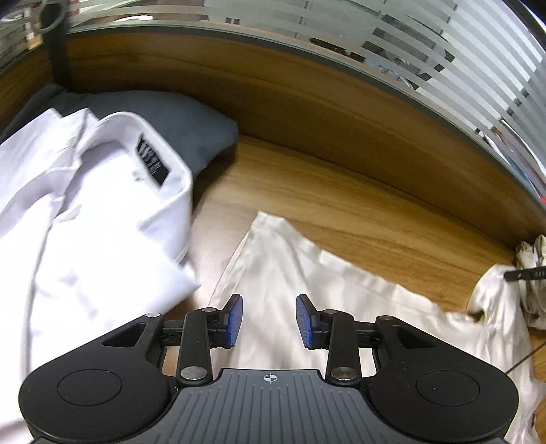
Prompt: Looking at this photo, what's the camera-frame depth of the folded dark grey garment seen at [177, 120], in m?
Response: 0.228 metres

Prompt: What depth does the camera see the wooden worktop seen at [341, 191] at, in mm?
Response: 293 millimetres

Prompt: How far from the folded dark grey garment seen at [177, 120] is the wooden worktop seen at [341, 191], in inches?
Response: 7.9 inches

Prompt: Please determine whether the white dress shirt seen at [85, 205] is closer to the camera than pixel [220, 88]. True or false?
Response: True

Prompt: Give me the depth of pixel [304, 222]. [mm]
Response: 259 millimetres

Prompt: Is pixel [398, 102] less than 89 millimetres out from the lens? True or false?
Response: False

